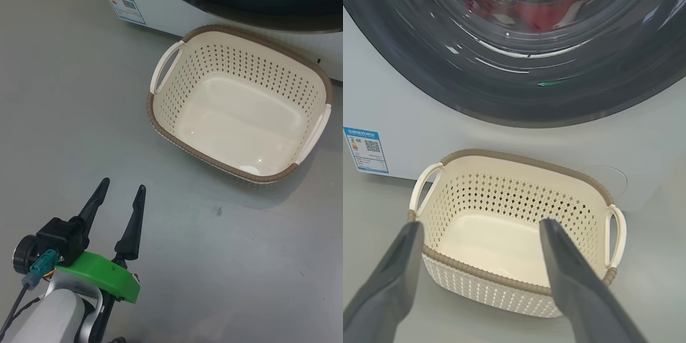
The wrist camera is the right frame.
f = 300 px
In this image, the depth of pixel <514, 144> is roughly 506 mm.
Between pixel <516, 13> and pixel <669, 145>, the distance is 303 mm.
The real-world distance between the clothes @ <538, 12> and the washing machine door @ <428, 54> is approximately 161 mm.
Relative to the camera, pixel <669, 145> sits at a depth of 494 mm.
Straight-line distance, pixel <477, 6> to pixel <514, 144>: 207 mm.
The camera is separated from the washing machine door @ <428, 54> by 372 mm.
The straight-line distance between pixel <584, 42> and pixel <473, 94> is 154 mm.
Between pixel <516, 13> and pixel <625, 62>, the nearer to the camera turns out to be pixel <625, 62>.
